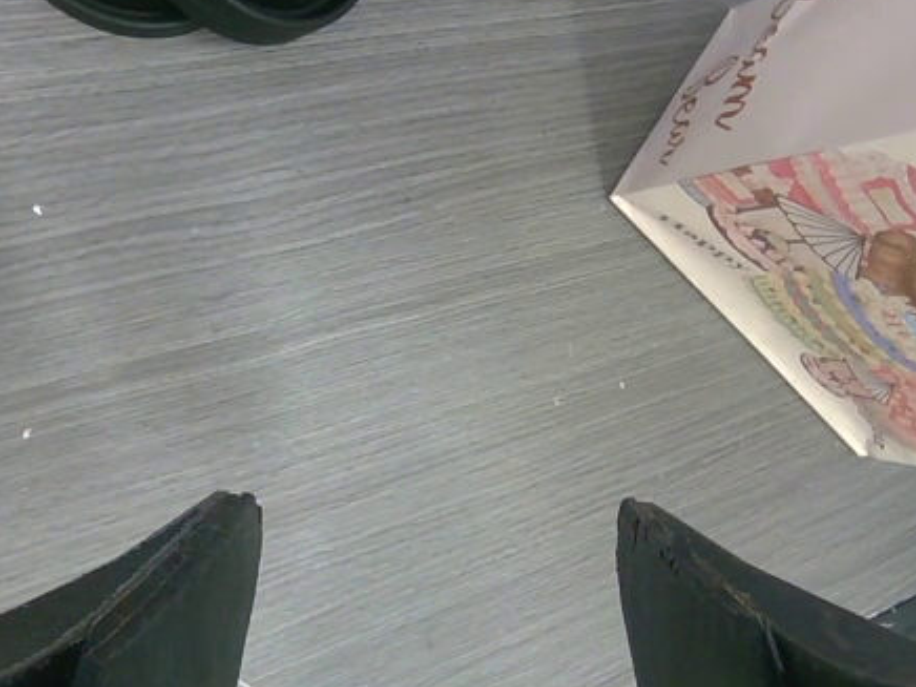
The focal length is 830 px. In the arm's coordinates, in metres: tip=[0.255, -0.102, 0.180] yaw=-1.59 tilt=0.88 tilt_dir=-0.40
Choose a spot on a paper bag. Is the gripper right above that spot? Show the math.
Paper bag: pixel (879, 173)
Spot straight below the gripper: (249, 424)
Error right in the image: about 0.164 m
Error up in the image: about 0.081 m
Image right, in the arm's axes = (cos(yaw), sin(yaw)) = (cos(-1.59), sin(-1.59)) = (-0.019, -1.000)
Image up, in the arm's axes = (-sin(yaw), cos(yaw)) = (1.000, -0.019)
Move = error right * image right + error up * image up = 0.164 * (-0.019, -1.000) + 0.081 * (1.000, -0.019) = (0.078, -0.166) m
New position = tip + move = (0.255, -0.102) + (0.078, -0.166) = (0.333, -0.268) m
Length of the move = sqrt(0.078^2 + (-0.166)^2) = 0.183 m
Lined up (within 0.02 m)? 0.183 >= 0.02, so no
